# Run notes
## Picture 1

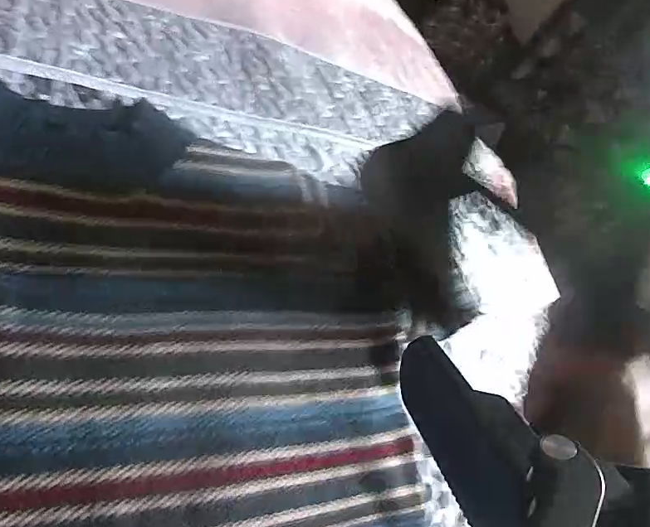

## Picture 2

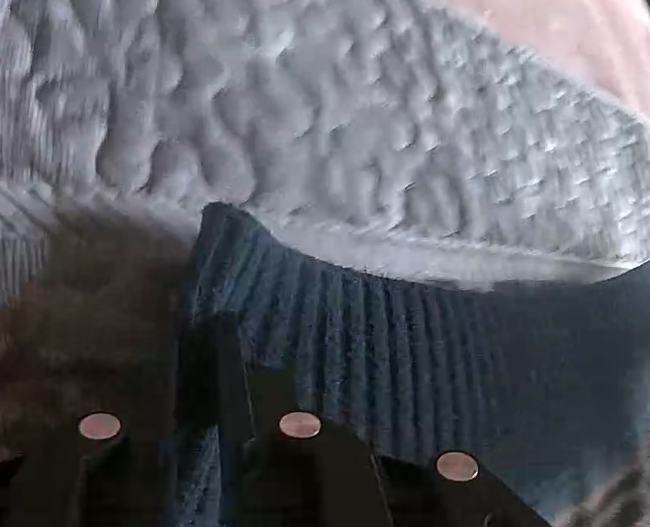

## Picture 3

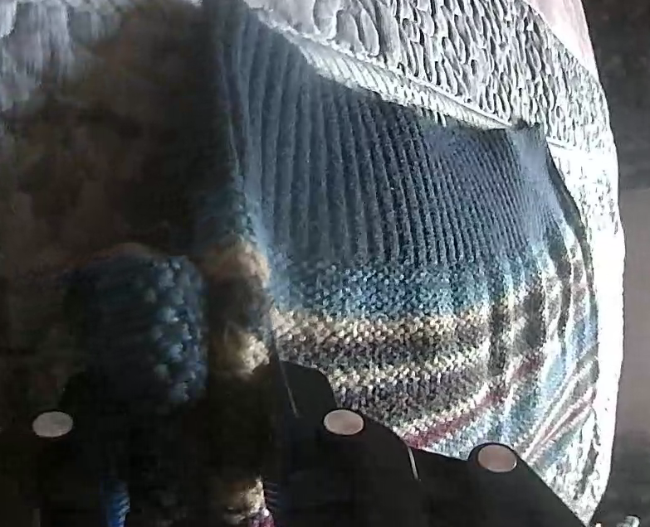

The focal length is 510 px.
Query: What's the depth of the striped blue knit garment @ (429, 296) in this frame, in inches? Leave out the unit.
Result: 8.6
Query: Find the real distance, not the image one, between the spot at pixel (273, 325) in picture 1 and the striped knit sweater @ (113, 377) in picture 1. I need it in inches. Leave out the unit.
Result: 5.1
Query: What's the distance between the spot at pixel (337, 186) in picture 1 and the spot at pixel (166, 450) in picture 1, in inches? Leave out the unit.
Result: 12.4
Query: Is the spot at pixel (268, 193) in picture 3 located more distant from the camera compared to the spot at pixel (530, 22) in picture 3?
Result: No
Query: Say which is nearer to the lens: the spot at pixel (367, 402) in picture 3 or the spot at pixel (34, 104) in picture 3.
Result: spot at pixel (34, 104) in picture 3
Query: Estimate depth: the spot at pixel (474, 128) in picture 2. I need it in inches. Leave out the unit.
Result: 9.9
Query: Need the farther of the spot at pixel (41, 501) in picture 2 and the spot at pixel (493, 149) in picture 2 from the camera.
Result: spot at pixel (493, 149) in picture 2
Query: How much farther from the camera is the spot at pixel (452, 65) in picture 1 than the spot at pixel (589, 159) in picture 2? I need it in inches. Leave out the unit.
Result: 73.7
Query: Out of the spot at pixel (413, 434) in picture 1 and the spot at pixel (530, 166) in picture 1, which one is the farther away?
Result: spot at pixel (530, 166) in picture 1
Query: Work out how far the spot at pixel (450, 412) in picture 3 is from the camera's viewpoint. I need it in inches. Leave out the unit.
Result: 9.0
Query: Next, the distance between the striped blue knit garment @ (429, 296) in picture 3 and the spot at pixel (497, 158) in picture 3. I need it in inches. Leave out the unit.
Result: 5.8
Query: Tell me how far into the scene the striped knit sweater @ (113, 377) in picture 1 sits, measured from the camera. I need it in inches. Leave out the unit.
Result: 10.8
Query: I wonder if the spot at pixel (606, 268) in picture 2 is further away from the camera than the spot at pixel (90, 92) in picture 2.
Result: Yes
